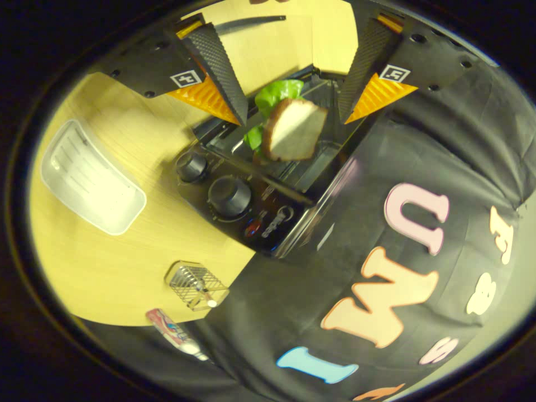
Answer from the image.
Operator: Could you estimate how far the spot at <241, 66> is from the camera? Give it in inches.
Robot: The depth is 7.4 in.
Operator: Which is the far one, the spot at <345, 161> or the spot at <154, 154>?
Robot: The farther one is the spot at <154, 154>.
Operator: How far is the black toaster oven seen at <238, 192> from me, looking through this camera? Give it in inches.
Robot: I'd say 5.3 in.
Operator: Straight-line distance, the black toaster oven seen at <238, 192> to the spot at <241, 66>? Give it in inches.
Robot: That's roughly 8.5 in.
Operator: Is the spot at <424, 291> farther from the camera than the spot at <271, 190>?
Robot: Yes
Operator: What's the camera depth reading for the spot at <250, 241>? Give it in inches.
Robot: Looks like 5.0 in.
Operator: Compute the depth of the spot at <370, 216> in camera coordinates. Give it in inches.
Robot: Around 23.8 in.
